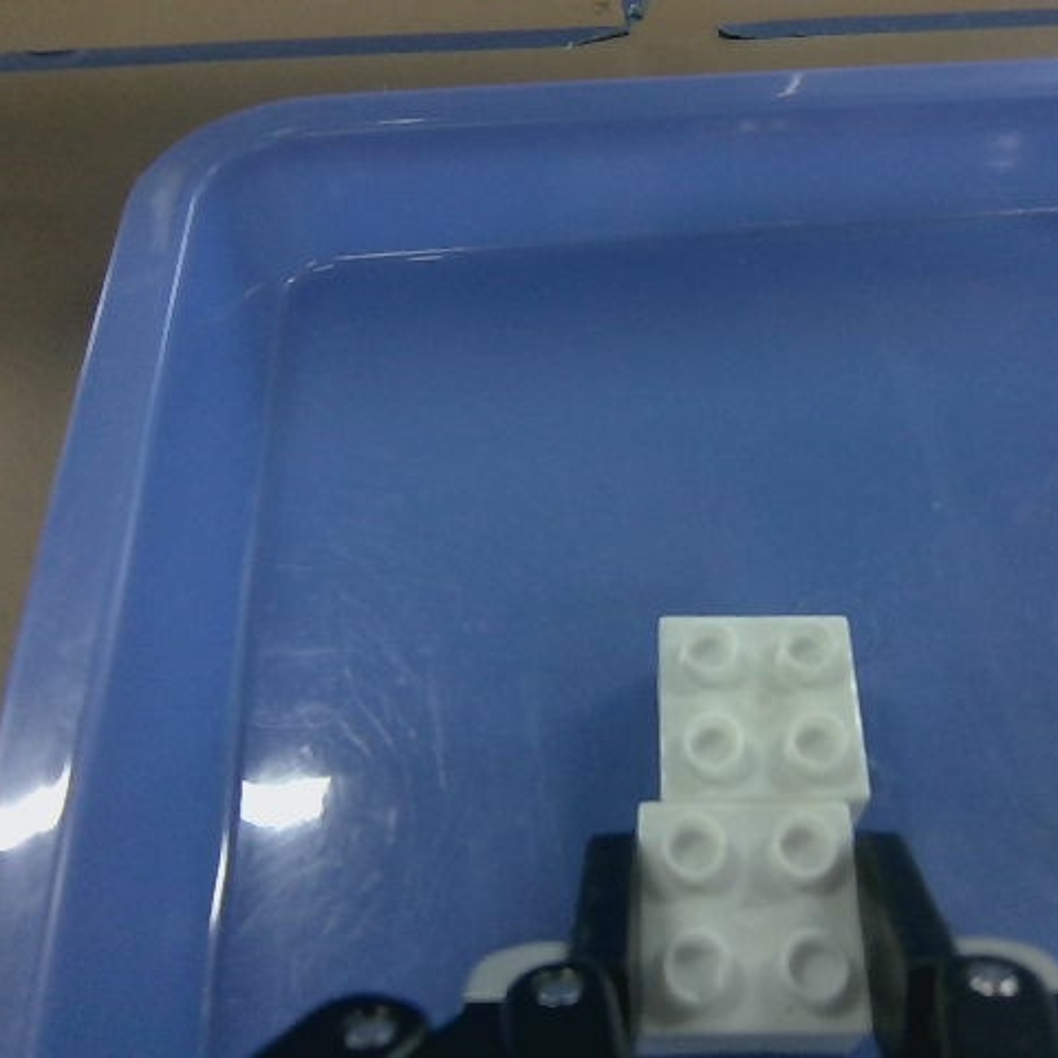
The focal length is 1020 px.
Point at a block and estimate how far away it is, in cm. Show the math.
Pixel: (761, 717)
Edge pixels: (660, 718), (858, 718)
Span in the image = 858 − 660 = 198 px
Actual span ≈ 3.1 cm
Depth = focal length × actual span ÷ span in the image = 1020 × 3.1 ÷ 198 = 16.0 cm
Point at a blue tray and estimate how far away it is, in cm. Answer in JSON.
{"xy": [977, 362], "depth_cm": 23.5}
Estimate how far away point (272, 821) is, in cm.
17.1
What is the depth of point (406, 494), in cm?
21.0
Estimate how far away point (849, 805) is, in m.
0.15
